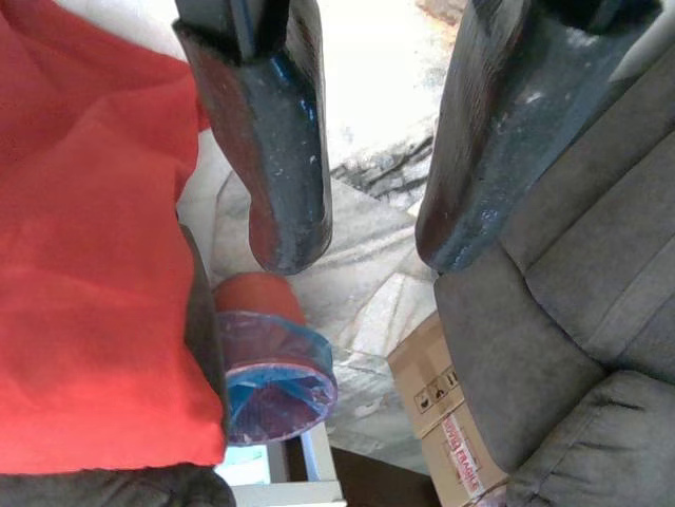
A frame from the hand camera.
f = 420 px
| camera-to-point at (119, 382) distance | 0.281 m |
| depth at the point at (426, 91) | 0.697 m |
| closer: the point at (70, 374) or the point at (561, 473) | the point at (70, 374) |
